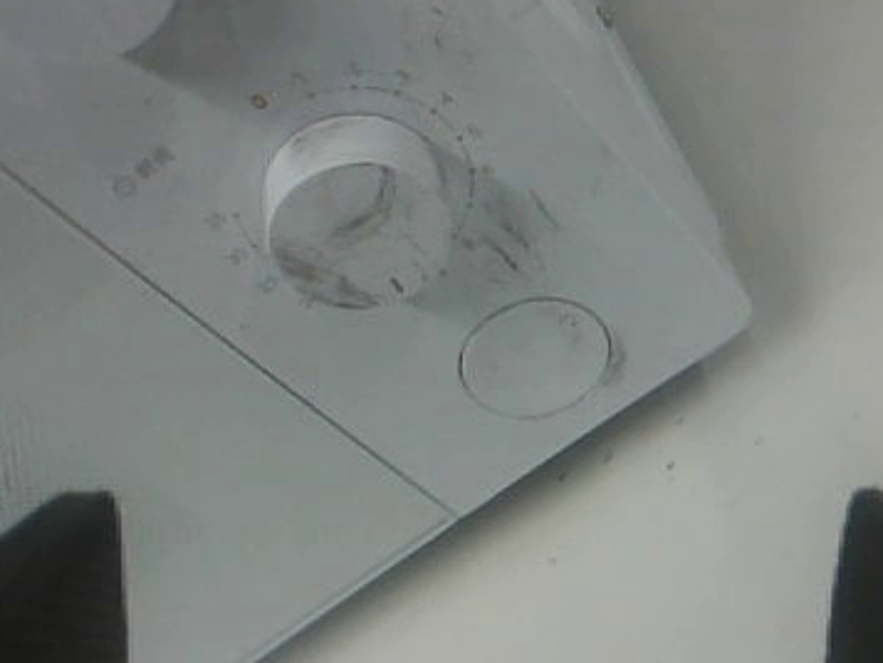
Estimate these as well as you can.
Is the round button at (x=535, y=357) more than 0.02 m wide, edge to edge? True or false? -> True.
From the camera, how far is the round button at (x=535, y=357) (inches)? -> Approx. 11.2 in.
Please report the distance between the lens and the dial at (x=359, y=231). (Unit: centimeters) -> Approx. 23.9 cm.
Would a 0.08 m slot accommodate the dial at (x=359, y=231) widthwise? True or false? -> True.
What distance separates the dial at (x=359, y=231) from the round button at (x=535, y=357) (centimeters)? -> Approx. 6.5 cm.
